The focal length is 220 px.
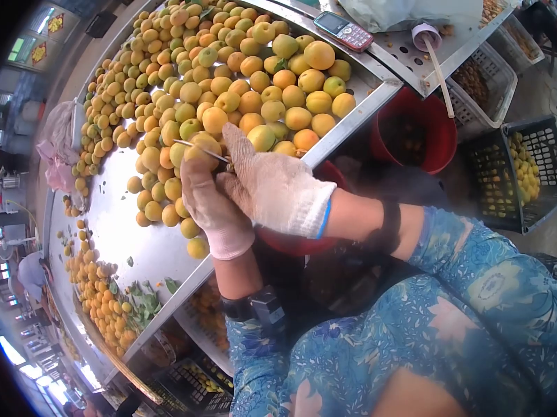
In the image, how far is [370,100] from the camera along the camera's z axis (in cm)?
27.9

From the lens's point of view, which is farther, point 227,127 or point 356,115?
point 356,115

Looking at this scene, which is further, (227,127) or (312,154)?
(312,154)

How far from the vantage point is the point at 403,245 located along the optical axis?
206 mm

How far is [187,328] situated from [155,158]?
0.578m

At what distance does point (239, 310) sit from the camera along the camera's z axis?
9.98 inches

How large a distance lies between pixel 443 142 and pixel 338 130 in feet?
1.396

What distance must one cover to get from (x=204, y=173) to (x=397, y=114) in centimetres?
67.2

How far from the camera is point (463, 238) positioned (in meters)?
0.176

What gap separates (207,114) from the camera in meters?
0.314

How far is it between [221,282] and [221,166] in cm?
14.3

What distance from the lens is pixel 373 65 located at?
273 mm

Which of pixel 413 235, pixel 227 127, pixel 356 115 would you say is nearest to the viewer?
pixel 413 235

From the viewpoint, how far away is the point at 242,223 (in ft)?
0.822

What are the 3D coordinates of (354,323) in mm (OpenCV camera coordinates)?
(97, 154, 244)

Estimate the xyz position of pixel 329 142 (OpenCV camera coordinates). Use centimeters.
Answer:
(7.3, -9.7, 29.7)

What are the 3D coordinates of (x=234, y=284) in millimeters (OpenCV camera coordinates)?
(-57, 94, 254)

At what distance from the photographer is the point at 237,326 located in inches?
10.20

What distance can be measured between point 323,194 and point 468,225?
183 mm

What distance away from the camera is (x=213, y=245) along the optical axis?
0.242 metres

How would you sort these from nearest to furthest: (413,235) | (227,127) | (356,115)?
1. (413,235)
2. (227,127)
3. (356,115)

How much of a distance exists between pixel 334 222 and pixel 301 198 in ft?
0.133
